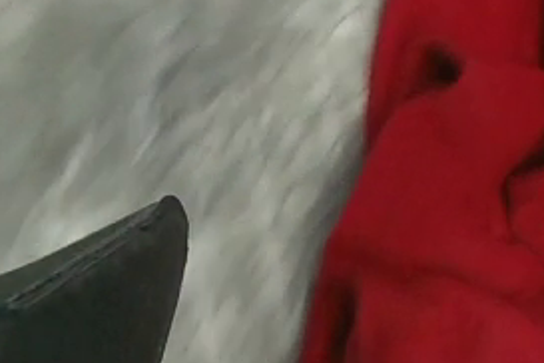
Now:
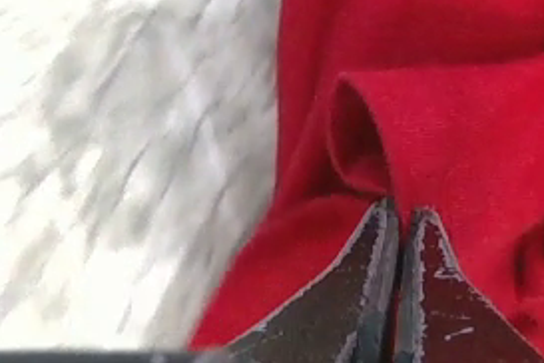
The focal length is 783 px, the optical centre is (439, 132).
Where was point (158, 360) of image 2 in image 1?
on the gripper
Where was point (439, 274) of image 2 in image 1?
on the gripper
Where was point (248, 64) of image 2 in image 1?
[354, 66]
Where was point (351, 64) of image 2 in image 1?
[412, 68]
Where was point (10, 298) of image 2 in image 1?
[218, 195]
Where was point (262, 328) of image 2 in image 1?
on the gripper
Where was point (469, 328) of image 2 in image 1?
on the gripper
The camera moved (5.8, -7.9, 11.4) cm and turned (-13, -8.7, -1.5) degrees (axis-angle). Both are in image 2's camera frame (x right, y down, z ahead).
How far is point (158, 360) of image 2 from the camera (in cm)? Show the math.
In image 1: it moves with the camera, so can't triangulate
Depth by eye ~ 3.4 cm
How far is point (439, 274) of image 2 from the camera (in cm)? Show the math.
In image 1: it moves with the camera, so can't triangulate
Depth by eye ~ 10.6 cm
